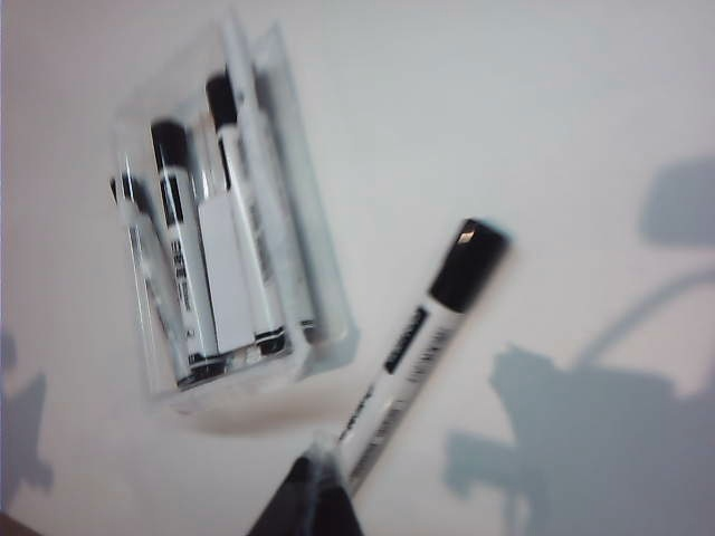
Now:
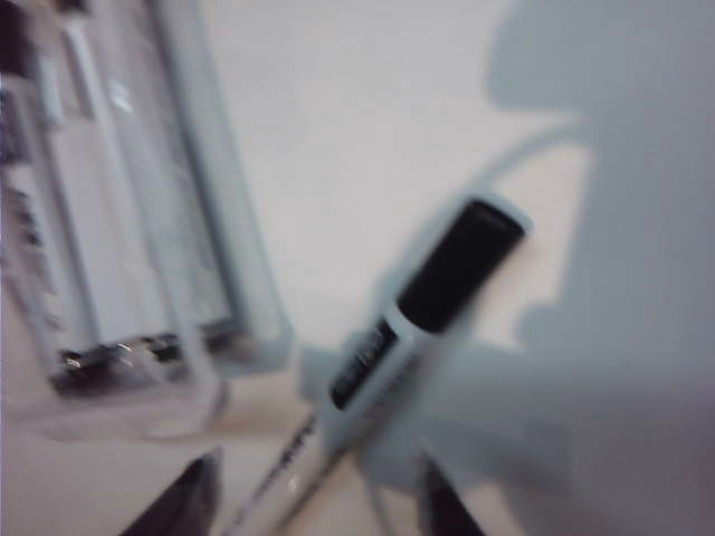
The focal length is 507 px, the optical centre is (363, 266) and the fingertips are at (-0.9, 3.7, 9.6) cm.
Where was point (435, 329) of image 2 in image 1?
[453, 309]
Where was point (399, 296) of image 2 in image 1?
[429, 288]
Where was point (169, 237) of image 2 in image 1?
[281, 250]
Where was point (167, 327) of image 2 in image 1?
[273, 325]
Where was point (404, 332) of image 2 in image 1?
[433, 310]
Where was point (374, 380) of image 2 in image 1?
[414, 347]
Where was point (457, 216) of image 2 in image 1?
[462, 229]
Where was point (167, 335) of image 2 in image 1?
[273, 330]
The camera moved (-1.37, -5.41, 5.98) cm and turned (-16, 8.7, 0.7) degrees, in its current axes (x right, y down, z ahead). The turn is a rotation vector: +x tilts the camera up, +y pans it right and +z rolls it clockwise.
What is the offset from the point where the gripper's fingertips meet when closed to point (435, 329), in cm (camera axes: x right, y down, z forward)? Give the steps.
Match in image 1: (453, 309)
Lens distortion: small
With the camera's turn undone = (453, 309) rotated by (16, -8.7, -0.7) degrees = (375, 166)
Shift in y = 166 - 329 = -163 px
Pixels from centre = 166 - 266 = -100 px
Depth = (focal length × move down - pixels from centre × move ahead) / shift = (507 × (-5.41) - (-100) × 5.98) / (-163) = (-2742.87 - (-598)) / (-163) = -2144.87 / (-163) = 13.2 cm
Right of the camera = (x - centre x) × depth / focal length = (435 - 363) × 13.2 / 507 = 1.9 cm
Down from the camera = (y - centre y) × depth / focal length = (329 - 266) × 13.2 / 507 = 1.6 cm
Offset = (right, down, depth) - fingertips = (1.9, 1.6, 13.2) - (-0.9, 3.7, 9.6) = (2.8, -2.1, 3.6) cm
Between the fingers? no
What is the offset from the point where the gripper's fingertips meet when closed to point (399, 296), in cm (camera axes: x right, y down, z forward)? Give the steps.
Match in image 1: (429, 288)
Lens distortion: small
With the camera's turn undone = (429, 288) rotated by (16, -8.7, -0.7) degrees = (351, 144)
Shift in y = 144 - 296 = -152 px
Pixels from centre = 144 - 266 = -122 px
Depth = (focal length × move down - pixels from centre × move ahead) / shift = (507 × (-5.41) - (-122) × 5.98) / (-152) = (-2742.87 - (-729.56)) / (-152) = -2013.31 / (-152) = 13.2 cm
Right of the camera = (x - centre x) × depth / focal length = (399 - 363) × 13.2 / 507 = 0.9 cm
Down from the camera = (y - centre y) × depth / focal length = (296 - 266) × 13.2 / 507 = 0.8 cm
Offset = (right, down, depth) - fingertips = (0.9, 0.8, 13.2) - (-0.9, 3.7, 9.6) = (1.8, -2.9, 3.6) cm
Between the fingers? no
